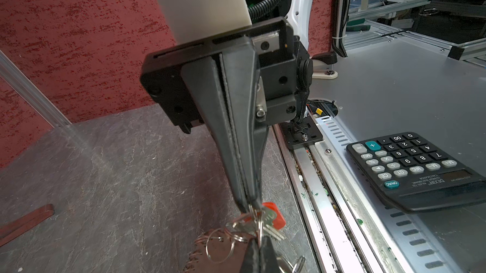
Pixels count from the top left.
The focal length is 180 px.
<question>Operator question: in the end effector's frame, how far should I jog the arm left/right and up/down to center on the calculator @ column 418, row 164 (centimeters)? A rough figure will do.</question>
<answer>right: 22 / down: 5</answer>
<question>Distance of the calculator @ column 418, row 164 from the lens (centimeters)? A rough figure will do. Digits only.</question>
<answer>25</answer>
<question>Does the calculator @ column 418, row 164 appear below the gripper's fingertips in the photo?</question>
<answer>no</answer>
